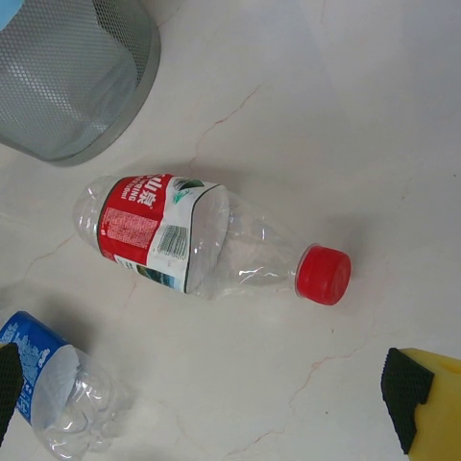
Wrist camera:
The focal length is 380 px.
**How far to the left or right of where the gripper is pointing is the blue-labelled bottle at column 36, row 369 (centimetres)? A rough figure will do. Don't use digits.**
left thirteen centimetres

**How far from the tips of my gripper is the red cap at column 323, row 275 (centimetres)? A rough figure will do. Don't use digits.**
thirteen centimetres

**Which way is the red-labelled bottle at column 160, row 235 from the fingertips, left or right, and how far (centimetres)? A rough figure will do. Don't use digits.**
left three centimetres

